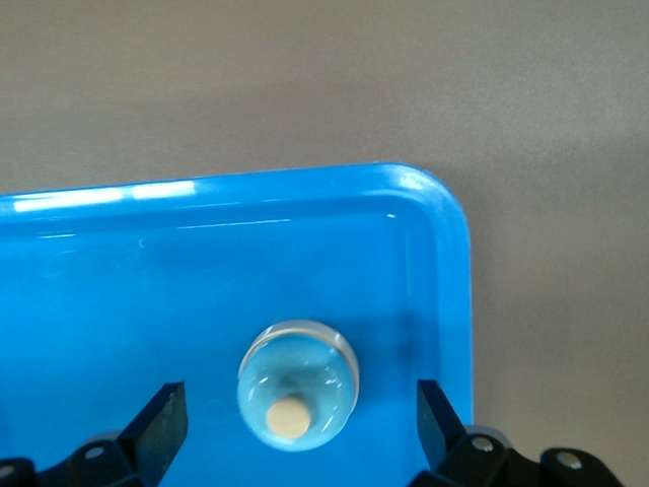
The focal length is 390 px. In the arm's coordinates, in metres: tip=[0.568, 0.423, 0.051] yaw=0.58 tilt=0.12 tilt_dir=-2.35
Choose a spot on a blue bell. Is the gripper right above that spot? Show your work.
Blue bell: at (297, 384)
Going straight down, the gripper lands at: (308, 365)
Error right in the image ≈ -0.004 m
Error up in the image ≈ -0.008 m
Image right, in the arm's axes = (cos(yaw), sin(yaw)) = (cos(0.58), sin(0.58)) = (0.836, 0.548)
Image up, in the arm's axes = (-sin(yaw), cos(yaw)) = (-0.548, 0.836)
Move = error right × image right + error up × image up = -0.004 × (0.836, 0.548) + (-0.008) × (-0.548, 0.836) = (0.001, -0.009) m
New position = tip + move = (0.568, 0.423) + (0.001, -0.009) = (0.569, 0.414) m
Length of the move = √(0.001² + (-0.009)²) = 0.009 m
Lined up (within 0.02 m)? 0.009 < 0.02, so yes
